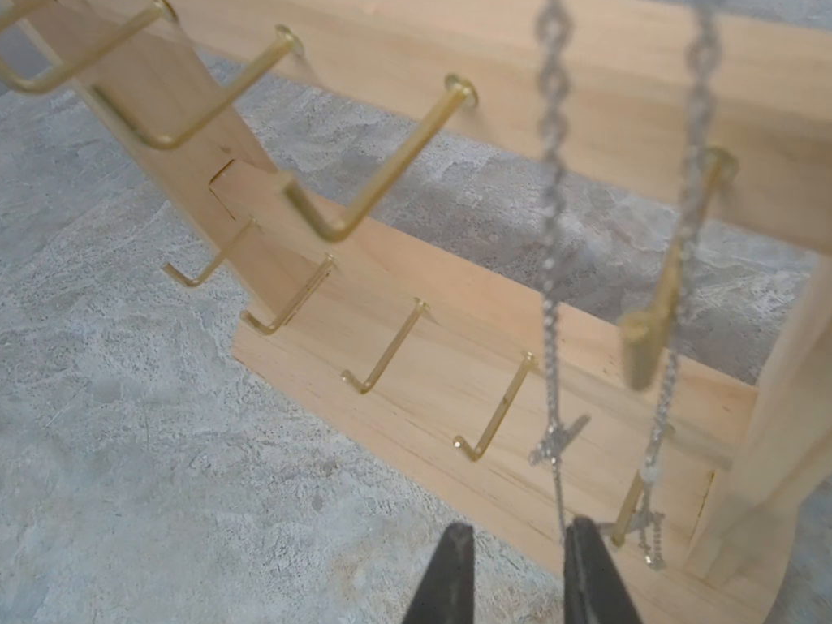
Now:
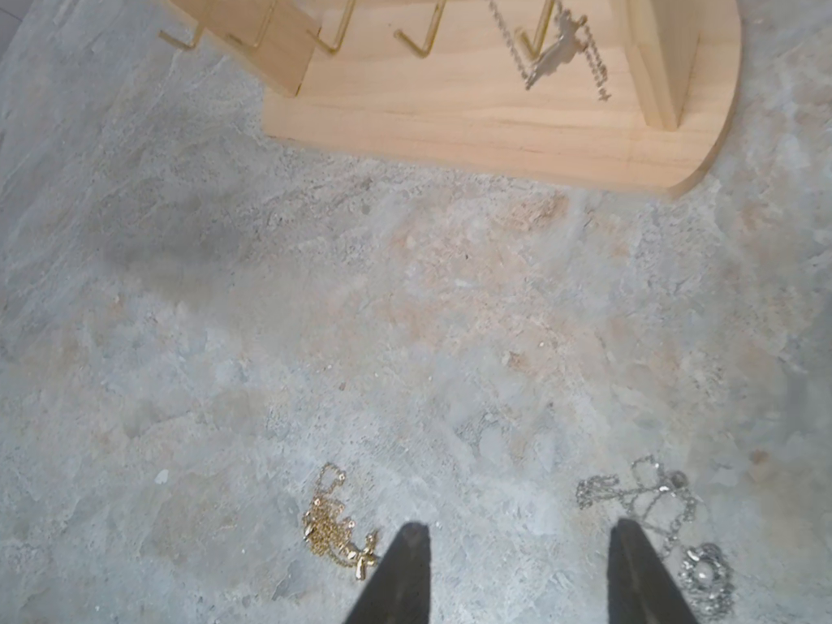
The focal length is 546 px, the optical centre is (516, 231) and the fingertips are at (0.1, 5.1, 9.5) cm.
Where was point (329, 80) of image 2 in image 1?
[326, 323]
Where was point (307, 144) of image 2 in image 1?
[275, 383]
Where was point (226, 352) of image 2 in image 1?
out of view
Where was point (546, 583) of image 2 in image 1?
out of view
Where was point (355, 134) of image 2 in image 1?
[336, 404]
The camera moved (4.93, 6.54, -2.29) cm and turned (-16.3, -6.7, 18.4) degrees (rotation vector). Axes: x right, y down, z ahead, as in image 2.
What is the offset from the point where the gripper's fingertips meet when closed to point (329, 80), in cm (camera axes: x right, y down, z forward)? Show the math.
Match in image 1: (326, 323)
Lens distortion: small, but non-square pixels can throw off triangulation
Estimated depth ~ 30.3 cm
Right of the camera ~ -10.3 cm
Down from the camera ~ -7.8 cm
From the fingertips = (right, down, depth) - fingertips = (-10.3, -7.8, 30.3) - (0.1, 5.1, 9.5) = (-10.4, -12.9, 20.8) cm
Between the fingers? no
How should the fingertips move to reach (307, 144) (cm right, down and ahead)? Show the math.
Match in image 1: (275, 383)
Lens distortion: small, but non-square pixels can throw off triangulation
Estimated depth ~ 30.2 cm
Right of the camera ~ -11.5 cm
Down from the camera ~ -4.5 cm
From the fingertips = (right, down, depth) - fingertips = (-11.5, -4.5, 30.2) - (0.1, 5.1, 9.5) = (-11.6, -9.6, 20.7) cm
Between the fingers? no
